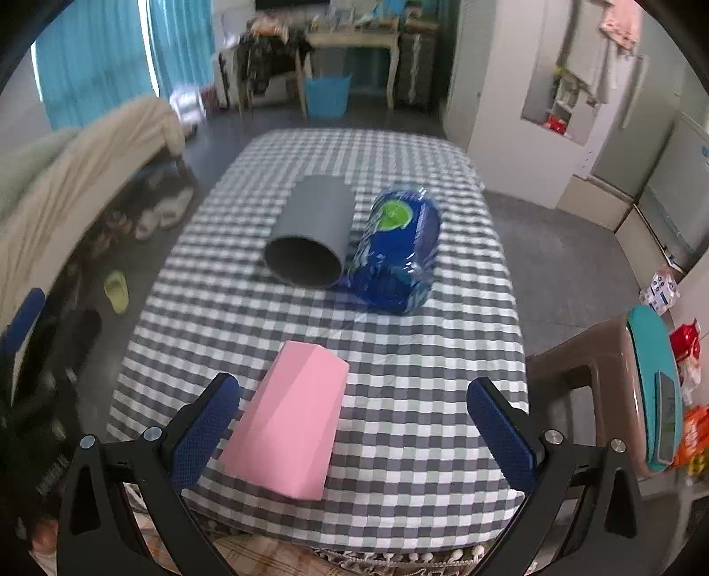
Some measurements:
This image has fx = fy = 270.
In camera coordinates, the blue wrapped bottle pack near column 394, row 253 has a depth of 7.8 inches.
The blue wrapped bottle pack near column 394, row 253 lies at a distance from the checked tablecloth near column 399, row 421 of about 5.0 inches.
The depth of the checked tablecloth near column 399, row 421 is 7.5 inches.
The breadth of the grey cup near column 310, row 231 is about 2.5 inches.
